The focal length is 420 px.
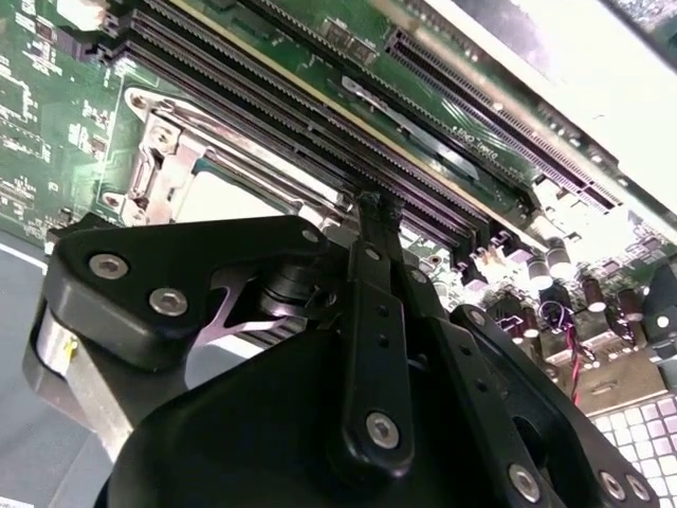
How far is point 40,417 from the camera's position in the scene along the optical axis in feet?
0.573

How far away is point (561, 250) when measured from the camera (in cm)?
15.6

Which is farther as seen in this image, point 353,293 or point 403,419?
point 353,293

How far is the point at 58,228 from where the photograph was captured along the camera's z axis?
0.651 ft

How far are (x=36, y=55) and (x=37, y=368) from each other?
113mm

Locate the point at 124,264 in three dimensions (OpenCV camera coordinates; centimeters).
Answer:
(-3.8, 0.2, 7.5)

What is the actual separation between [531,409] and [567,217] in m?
0.080

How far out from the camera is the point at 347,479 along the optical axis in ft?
0.195

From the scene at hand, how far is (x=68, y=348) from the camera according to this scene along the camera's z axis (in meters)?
0.072

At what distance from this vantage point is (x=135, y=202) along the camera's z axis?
170 millimetres

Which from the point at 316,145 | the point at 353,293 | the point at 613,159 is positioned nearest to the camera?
the point at 613,159

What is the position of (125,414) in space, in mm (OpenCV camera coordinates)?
(-32, 25, 63)

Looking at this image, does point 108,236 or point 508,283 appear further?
point 508,283

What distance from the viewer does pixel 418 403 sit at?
3.19 inches

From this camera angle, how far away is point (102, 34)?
4.63 inches

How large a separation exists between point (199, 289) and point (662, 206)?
0.077 metres

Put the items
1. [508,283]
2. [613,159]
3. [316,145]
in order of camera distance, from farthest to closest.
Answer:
1. [508,283]
2. [316,145]
3. [613,159]

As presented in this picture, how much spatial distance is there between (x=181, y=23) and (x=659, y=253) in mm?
179

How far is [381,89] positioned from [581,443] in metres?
0.103

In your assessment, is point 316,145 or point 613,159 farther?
point 316,145

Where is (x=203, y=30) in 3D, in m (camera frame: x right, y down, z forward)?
(-0.038, -0.063, 0.119)

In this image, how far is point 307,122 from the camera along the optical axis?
0.445 feet

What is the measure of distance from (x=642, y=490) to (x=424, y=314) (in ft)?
0.173
